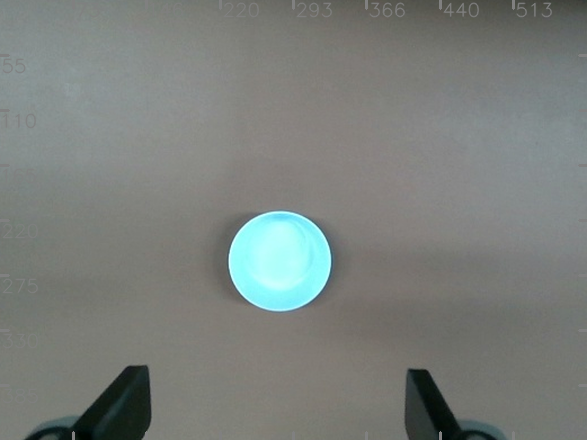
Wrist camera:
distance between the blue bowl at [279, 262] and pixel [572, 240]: 15.6 inches.
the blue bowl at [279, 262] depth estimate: 21.8 inches.
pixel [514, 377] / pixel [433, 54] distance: 17.8 inches.
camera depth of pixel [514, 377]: 23.5 inches.
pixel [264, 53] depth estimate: 20.5 inches.
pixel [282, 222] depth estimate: 21.5 inches.
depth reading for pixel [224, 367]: 22.7 inches.
